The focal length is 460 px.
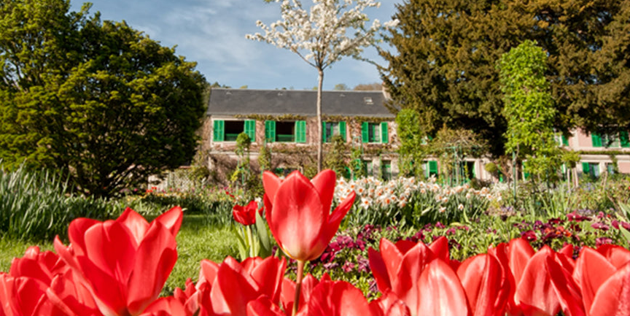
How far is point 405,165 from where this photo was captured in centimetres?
1921

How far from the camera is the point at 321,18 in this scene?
1789 centimetres

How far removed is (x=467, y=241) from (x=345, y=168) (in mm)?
17517

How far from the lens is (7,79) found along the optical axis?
10.7 metres

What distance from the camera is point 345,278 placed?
379 cm

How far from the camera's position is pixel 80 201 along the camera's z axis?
6.98m

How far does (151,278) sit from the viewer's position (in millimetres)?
526

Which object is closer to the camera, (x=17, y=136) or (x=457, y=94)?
(x=17, y=136)

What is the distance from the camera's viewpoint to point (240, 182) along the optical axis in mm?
23491

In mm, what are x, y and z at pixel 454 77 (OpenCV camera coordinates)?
(6179, -3529, 19864)

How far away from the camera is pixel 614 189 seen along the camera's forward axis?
33.2ft

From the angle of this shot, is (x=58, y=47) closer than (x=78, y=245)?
No

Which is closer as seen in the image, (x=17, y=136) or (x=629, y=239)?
(x=629, y=239)

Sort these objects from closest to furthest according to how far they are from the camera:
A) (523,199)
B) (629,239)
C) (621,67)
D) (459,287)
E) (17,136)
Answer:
1. (459,287)
2. (629,239)
3. (523,199)
4. (17,136)
5. (621,67)

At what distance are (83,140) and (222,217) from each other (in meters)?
5.14

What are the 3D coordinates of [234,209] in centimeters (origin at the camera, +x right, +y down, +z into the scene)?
(-49, 32, 295)

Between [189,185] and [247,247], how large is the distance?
17.3m

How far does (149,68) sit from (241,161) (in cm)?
1190

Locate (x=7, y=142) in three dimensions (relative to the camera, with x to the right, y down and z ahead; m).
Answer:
(-6.41, -0.30, 10.53)

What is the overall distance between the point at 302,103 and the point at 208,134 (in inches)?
224

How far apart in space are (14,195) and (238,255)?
9.30 feet

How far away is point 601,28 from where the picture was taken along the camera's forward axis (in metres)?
18.2

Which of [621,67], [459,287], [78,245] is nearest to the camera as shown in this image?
[459,287]
